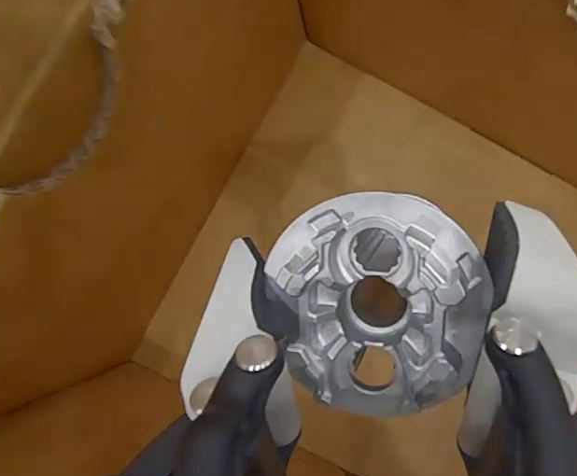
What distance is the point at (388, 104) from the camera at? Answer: 27.5 centimetres
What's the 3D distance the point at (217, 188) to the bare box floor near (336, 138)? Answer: 7.7 centimetres
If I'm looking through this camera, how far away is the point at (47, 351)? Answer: 20.7 centimetres
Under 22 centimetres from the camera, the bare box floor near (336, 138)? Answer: no
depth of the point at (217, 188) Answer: 28.2 centimetres
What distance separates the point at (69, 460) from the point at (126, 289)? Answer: 7.8 centimetres
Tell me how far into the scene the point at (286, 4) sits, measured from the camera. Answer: 23.6 centimetres
